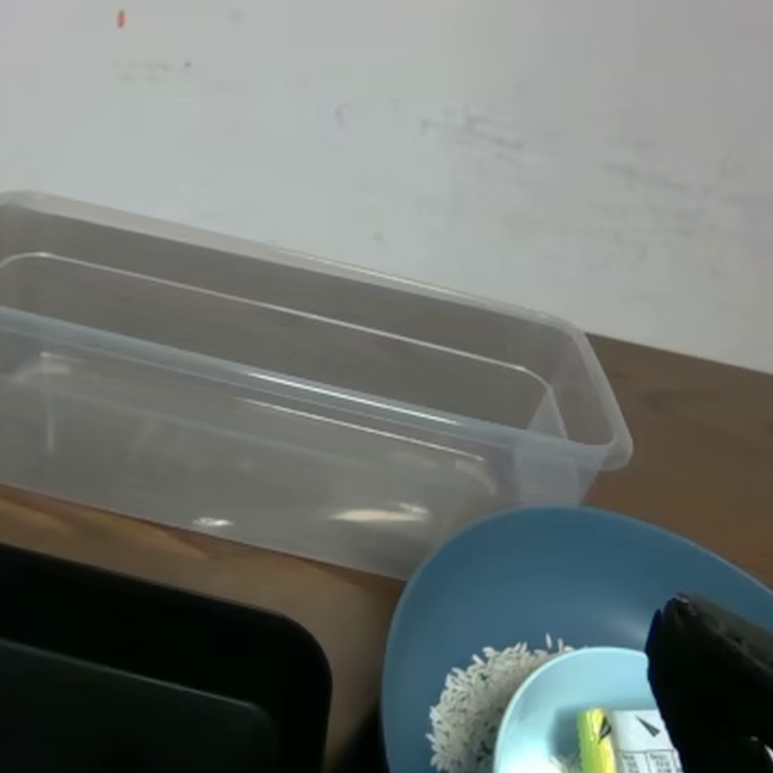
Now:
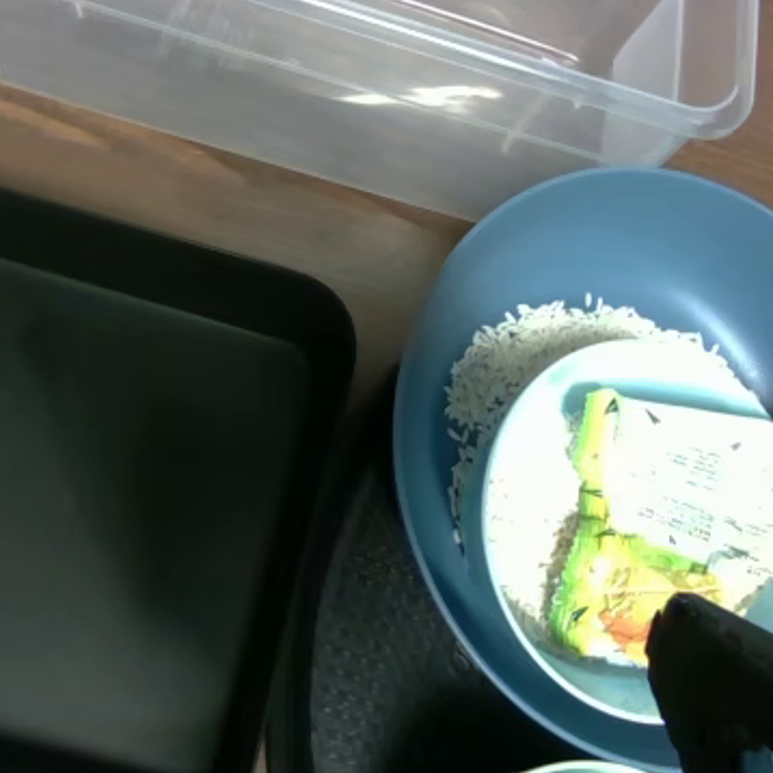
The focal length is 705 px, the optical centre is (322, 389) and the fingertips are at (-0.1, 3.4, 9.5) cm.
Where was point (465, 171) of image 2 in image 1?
[395, 532]
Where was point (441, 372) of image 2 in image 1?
[421, 719]
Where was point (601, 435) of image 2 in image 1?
[604, 765]
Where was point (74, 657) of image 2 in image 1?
out of view
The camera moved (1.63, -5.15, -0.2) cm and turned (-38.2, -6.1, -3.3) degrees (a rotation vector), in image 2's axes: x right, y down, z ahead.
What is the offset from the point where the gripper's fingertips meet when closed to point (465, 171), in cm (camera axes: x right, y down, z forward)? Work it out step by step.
In image 1: (395, 532)
Lens distortion: small
Without the rotation = (395, 532) rotated by (38.2, 6.1, 3.3) degrees = (491, 39)
Parallax in y = 39 - 171 = -132 px
Pixels from centre = 39 - 389 = -350 px
Depth = (focal length * move down - pixels from centre * move ahead) / parallax = (705 * (-5.15) - (-350) * (-0.2)) / (-132) = (-3630.75 - 70) / (-132) = -3700.75 / (-132) = 28.0 cm
Right of the camera = (x - centre x) * depth / focal length = (465 - 322) * 28.0 / 705 = 5.7 cm
Down from the camera = (y - centre y) * depth / focal length = (171 - 389) * 28.0 / 705 = -8.7 cm
Offset = (right, down, depth) - fingertips = (5.7, -8.7, 28.0) - (-0.1, 3.4, 9.5) = (5.8, -12.1, 18.5) cm
Is that point where the fingertips would close? no
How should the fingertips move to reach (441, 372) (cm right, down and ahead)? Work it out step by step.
In image 1: (421, 719)
Lens distortion: small
Without the rotation = (421, 719) rotated by (38.2, 6.1, 3.3) degrees = (487, 233)
Parallax in y = 233 - 372 = -139 px
Pixels from centre = 233 - 389 = -156 px
Depth = (focal length * move down - pixels from centre * move ahead) / parallax = (705 * (-5.15) - (-156) * (-0.2)) / (-139) = (-3630.75 - 31.2) / (-139) = -3661.95 / (-139) = 26.3 cm
Right of the camera = (x - centre x) * depth / focal length = (441 - 322) * 26.3 / 705 = 4.4 cm
Down from the camera = (y - centre y) * depth / focal length = (372 - 389) * 26.3 / 705 = -0.6 cm
Offset = (right, down, depth) - fingertips = (4.4, -0.6, 26.3) - (-0.1, 3.4, 9.5) = (4.5, -4.0, 16.8) cm
Is that point where the fingertips would close? no
